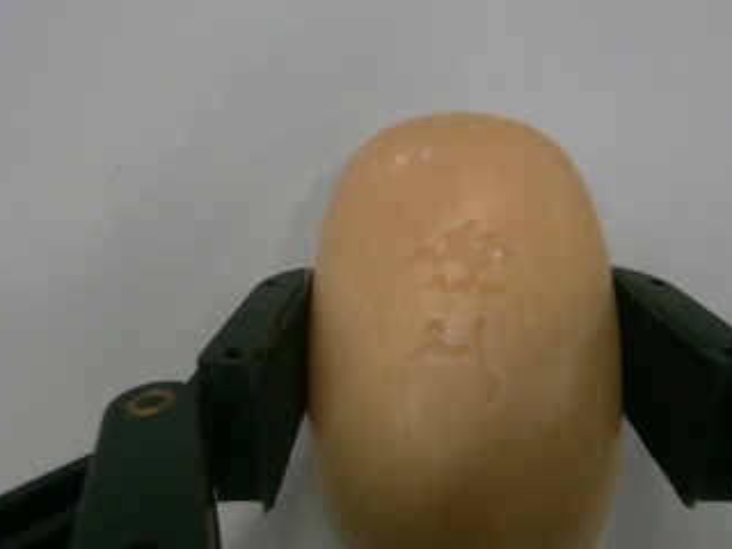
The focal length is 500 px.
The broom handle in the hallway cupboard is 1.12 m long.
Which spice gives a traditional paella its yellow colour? Saffron
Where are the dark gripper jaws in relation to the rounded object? The dark jaws are next to the rounded object, one on its left and one on its right.
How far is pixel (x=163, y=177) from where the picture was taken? Pixel (x=163, y=177) sits about 135mm away.
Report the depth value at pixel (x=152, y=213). Roughly 132mm from the viewpoint.
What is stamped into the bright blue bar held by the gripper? The bar is peach-orange, not blue; it has an indented marking.
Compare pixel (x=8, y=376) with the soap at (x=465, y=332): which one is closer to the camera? The soap at (x=465, y=332).
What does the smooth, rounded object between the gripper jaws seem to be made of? Soap
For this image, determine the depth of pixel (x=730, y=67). The depth is 126mm.
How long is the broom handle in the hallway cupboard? 1.12 m
